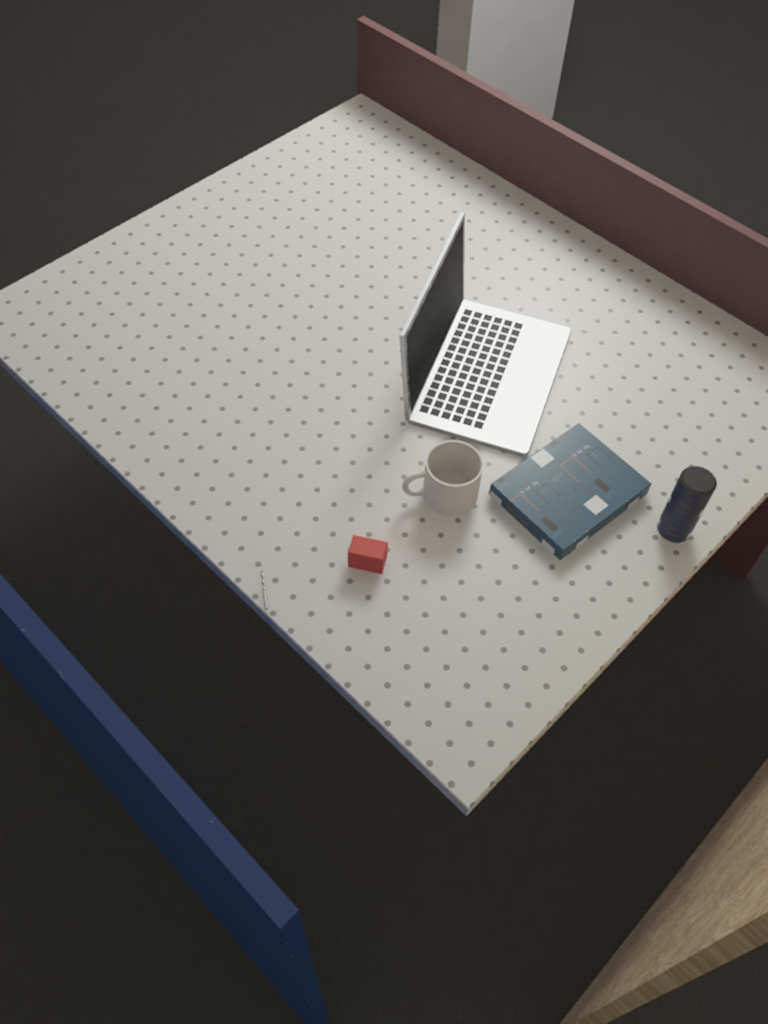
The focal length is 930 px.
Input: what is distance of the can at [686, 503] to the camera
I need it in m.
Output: 1.35m.
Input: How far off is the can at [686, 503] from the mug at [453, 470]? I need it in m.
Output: 0.36m.
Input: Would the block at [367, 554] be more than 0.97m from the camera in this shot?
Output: Yep.
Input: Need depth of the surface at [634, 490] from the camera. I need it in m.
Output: 1.45m.
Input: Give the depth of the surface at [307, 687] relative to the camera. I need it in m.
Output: 1.97m.
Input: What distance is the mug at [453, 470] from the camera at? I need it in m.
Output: 1.49m.
